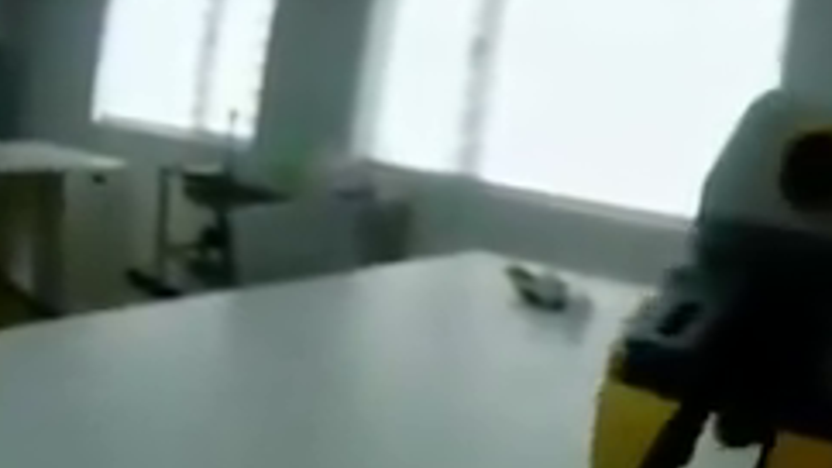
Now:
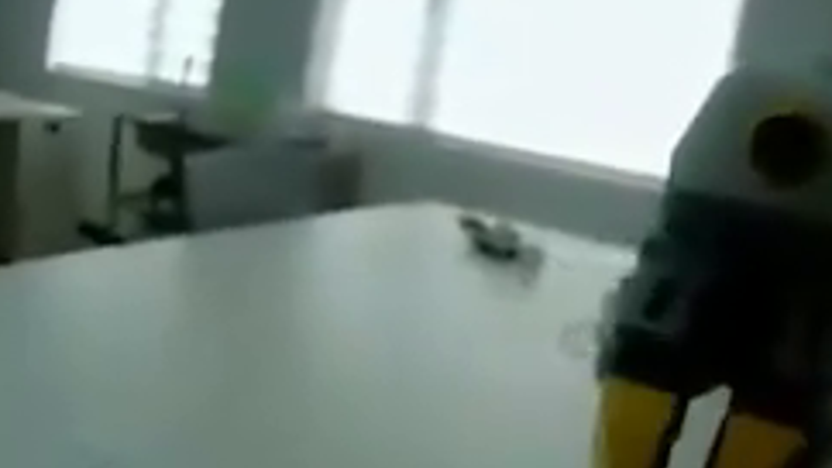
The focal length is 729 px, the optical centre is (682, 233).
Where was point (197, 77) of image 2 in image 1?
[242, 129]
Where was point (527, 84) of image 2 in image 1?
[573, 131]
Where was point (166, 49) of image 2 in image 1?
[211, 102]
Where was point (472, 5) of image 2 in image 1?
[516, 53]
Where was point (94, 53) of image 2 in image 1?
[139, 105]
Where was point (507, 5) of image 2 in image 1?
[550, 52]
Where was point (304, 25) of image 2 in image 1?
[349, 76]
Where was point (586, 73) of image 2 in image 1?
[631, 120]
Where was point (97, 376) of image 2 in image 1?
[138, 430]
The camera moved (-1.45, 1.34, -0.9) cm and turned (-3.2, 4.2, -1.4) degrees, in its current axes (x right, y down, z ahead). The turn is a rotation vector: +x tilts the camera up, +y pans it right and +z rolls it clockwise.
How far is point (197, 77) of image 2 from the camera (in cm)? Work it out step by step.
Match in image 1: (242, 129)
Lens distortion: too large to triangulate
Estimated depth ≈ 279.4 cm
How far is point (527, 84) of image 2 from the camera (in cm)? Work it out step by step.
Match in image 1: (573, 131)
Lens distortion: small
Without the rotation = (573, 131) rotated by (3.2, -4.2, 1.4) degrees = (519, 84)
Shift in x = 519 − 527 = -8 px, too small to triangulate
Estimated depth ≈ 256.1 cm
